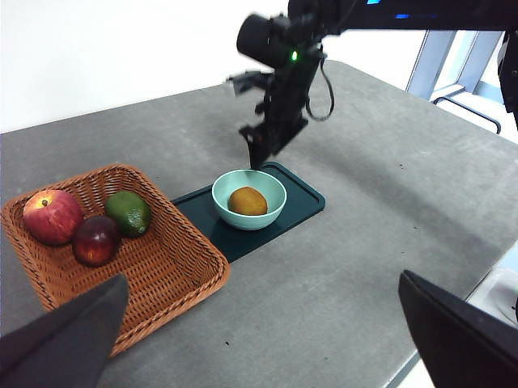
The estimated width of the golden fruit is 6 centimeters.
The dark red-purple fruit near (95, 242) measures 6 centimeters across.
In camera coordinates, the golden fruit has a depth of 59 centimeters.
The estimated width of the red apple is 7 centimeters.
The span of the green rounded fruit near (129, 213) from edge to edge is 5 centimeters.
From where the picture was taken, the dark red-purple fruit near (95, 242) is about 48 centimeters away.
